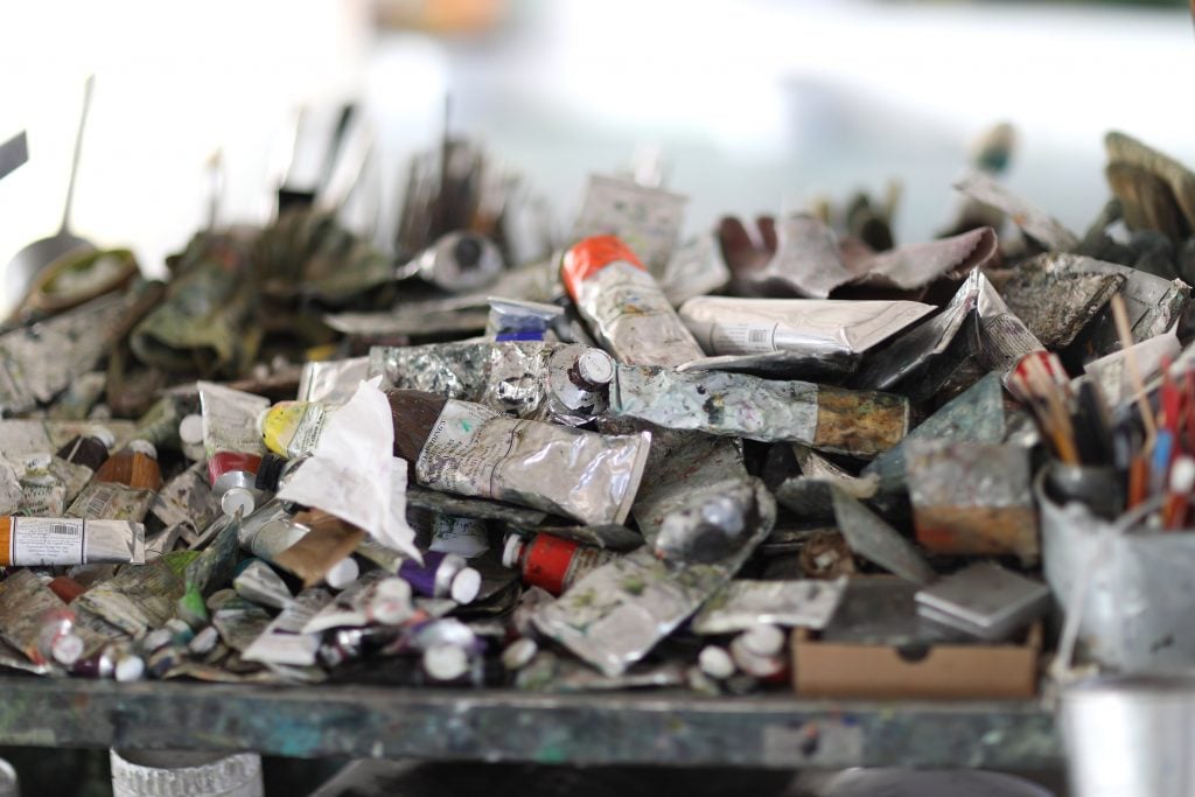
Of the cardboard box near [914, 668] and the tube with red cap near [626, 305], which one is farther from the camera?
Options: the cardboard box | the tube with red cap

the tube with red cap

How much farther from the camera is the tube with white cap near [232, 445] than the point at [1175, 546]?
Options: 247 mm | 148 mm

247 mm

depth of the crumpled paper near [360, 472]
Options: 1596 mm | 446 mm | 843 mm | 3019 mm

843 mm

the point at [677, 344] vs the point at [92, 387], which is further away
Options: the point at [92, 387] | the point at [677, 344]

the point at [92, 387]

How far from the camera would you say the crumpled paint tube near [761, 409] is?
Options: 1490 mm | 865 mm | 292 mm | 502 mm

865 mm

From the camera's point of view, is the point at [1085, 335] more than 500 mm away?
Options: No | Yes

Yes

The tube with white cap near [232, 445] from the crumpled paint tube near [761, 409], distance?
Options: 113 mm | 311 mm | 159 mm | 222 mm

311 mm

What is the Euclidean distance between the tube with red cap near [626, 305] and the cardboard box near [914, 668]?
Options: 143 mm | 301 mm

301 mm

